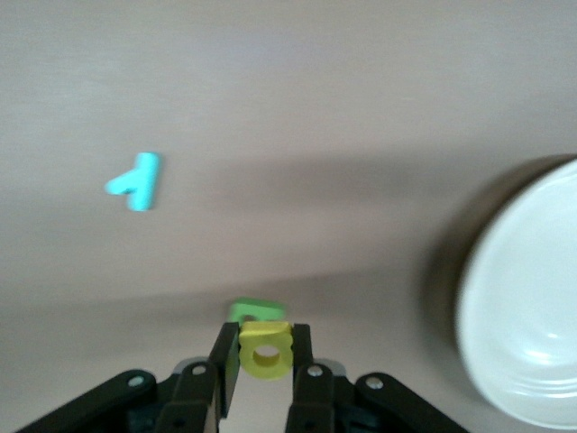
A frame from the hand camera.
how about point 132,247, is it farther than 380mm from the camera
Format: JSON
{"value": false}

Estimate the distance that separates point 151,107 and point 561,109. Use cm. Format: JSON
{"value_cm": 24.8}

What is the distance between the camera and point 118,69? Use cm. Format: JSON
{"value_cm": 19.3}

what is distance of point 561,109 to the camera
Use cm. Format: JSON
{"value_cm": 21.5}

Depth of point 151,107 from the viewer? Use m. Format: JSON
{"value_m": 0.199}

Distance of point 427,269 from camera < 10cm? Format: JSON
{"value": false}

